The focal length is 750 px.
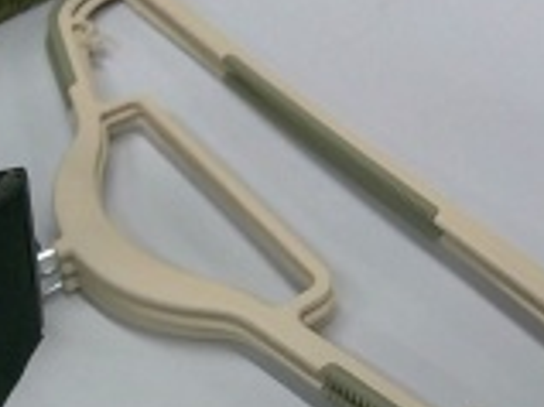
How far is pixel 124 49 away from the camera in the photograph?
0.41 meters

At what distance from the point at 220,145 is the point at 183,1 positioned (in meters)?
0.14

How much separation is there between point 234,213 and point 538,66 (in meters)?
0.17

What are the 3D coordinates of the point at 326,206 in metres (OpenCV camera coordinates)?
(0.023, 0.001, 0.308)

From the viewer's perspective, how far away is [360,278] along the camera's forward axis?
27.8 centimetres

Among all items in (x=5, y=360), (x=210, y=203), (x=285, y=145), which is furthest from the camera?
(x=285, y=145)

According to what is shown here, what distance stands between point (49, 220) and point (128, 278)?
0.190 feet

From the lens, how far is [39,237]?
310 mm

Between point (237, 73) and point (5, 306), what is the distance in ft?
0.97

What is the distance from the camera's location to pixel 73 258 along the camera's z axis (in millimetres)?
291

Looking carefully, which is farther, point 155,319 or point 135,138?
point 135,138

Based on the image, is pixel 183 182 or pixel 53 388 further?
pixel 183 182

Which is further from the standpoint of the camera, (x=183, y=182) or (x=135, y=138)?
(x=135, y=138)

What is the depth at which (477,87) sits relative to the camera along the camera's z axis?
35.7 cm

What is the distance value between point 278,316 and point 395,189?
76mm

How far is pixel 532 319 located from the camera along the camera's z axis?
0.26 metres

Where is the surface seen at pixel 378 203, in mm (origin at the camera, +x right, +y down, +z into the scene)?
(44, 0, 306)

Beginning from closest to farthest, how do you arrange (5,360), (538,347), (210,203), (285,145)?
(5,360) < (538,347) < (210,203) < (285,145)

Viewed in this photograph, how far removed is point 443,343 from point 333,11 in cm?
23.2

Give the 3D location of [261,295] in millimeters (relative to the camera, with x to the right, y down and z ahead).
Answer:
(-4, 34, 277)

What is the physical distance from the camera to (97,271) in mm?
286

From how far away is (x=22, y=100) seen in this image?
386 mm

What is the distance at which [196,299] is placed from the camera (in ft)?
0.89
